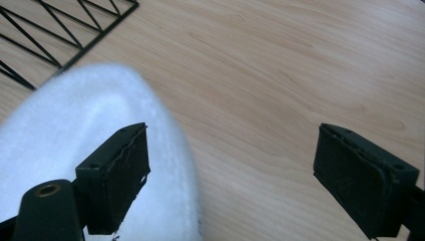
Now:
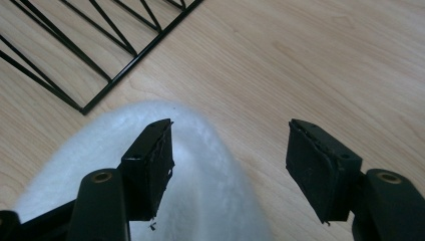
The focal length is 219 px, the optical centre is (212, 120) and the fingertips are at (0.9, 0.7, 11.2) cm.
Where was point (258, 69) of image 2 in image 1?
[178, 51]
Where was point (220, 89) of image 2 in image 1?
[150, 66]
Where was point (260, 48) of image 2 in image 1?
[179, 37]
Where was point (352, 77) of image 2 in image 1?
[246, 50]
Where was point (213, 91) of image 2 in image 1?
[144, 68]
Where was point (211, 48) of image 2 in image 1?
[142, 40]
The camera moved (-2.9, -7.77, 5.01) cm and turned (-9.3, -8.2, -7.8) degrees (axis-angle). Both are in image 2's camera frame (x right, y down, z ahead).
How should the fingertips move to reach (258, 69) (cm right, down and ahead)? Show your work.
In image 1: (178, 51)
Lens distortion: small
Corrected for the turn = (178, 51) rotated by (9.3, 8.2, 7.8) degrees = (221, 8)
Parallax in y = 8 - 69 = -61 px
Pixels from centre = 8 - 120 = -112 px
Depth = (focal length * move down - pixels from centre * move ahead) / parallax = (219 * (-7.77) - (-112) * 5.01) / (-61) = (-1701.63 - (-561.12)) / (-61) = -1140.51 / (-61) = 18.7 cm
Right of the camera = (x - centre x) * depth / focal length = (258 - 212) * 18.7 / 219 = 3.9 cm
Down from the camera = (y - centre y) * depth / focal length = (69 - 120) * 18.7 / 219 = -4.4 cm
From the fingertips = (right, down, depth) - fingertips = (3.9, -4.4, 18.7) - (0.9, 0.7, 11.2) = (3.0, -5.1, 7.5) cm
Between the fingers? no
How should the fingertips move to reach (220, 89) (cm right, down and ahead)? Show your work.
In image 1: (150, 66)
Lens distortion: small
Corrected for the turn = (150, 66) rotated by (9.3, 8.2, 7.8) degrees = (191, 22)
Parallax in y = 22 - 89 = -67 px
Pixels from centre = 22 - 120 = -98 px
Depth = (focal length * move down - pixels from centre * move ahead) / parallax = (219 * (-7.77) - (-98) * 5.01) / (-67) = (-1701.63 - (-490.98)) / (-67) = -1210.65 / (-67) = 18.1 cm
Right of the camera = (x - centre x) * depth / focal length = (220 - 212) * 18.1 / 219 = 0.7 cm
Down from the camera = (y - centre y) * depth / focal length = (89 - 120) * 18.1 / 219 = -2.6 cm
From the fingertips = (right, down, depth) - fingertips = (0.7, -2.6, 18.1) - (0.9, 0.7, 11.2) = (-0.2, -3.3, 6.9) cm
Between the fingers? no
